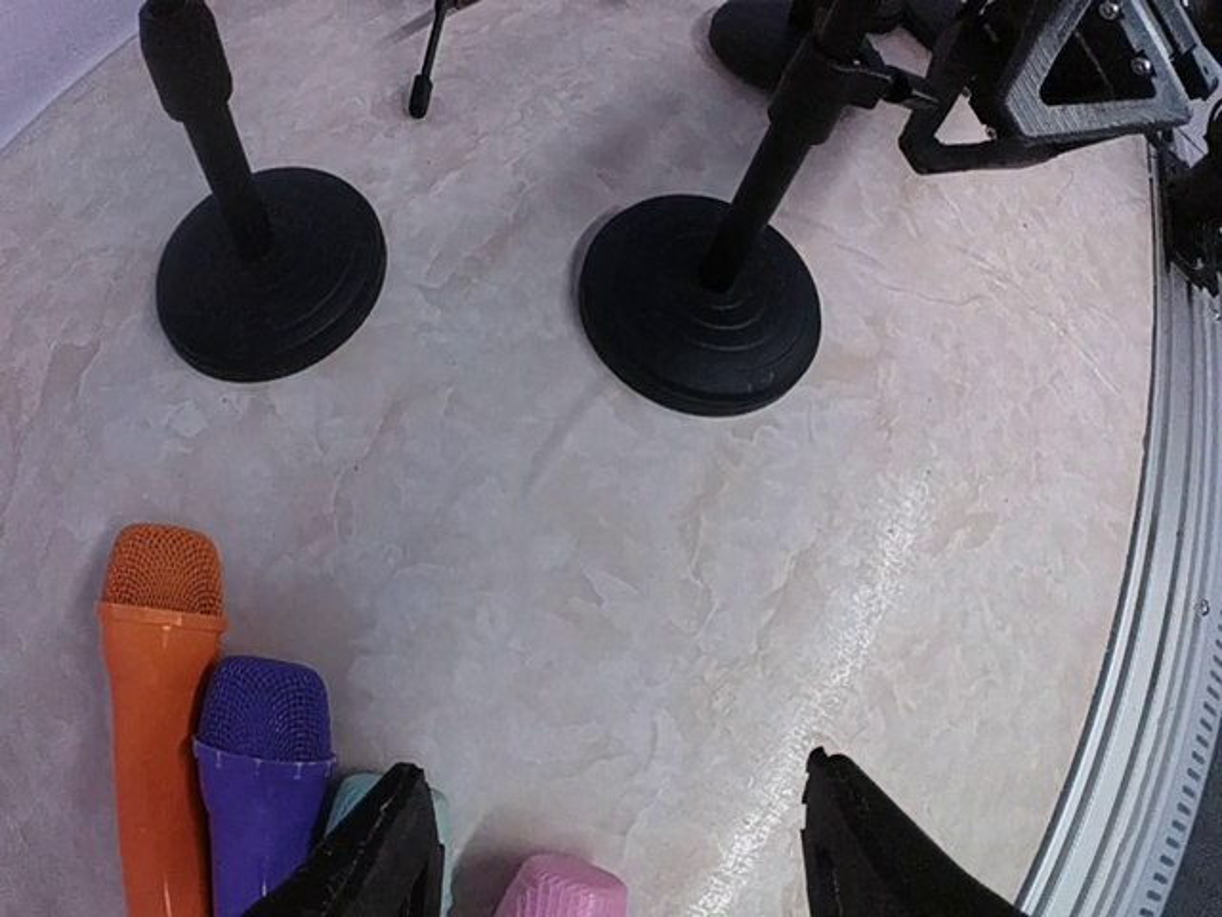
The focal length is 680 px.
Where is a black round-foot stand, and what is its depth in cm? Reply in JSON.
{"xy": [707, 352], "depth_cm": 27.8}
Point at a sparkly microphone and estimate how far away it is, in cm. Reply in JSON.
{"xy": [264, 755], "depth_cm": 17.1}
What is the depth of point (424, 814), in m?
0.091
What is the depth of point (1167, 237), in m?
0.423
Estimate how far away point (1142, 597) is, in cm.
29.9
